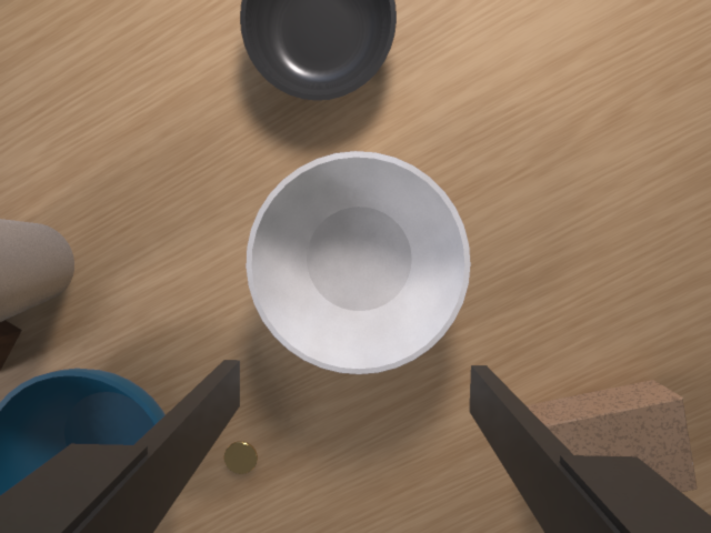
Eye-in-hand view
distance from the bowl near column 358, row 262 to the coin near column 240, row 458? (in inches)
5.9
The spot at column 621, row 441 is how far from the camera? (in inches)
10.4
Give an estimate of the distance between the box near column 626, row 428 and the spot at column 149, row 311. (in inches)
11.6
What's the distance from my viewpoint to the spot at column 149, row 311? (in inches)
11.6
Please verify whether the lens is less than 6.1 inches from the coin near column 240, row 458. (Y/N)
N
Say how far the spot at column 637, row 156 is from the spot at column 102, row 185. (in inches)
12.8
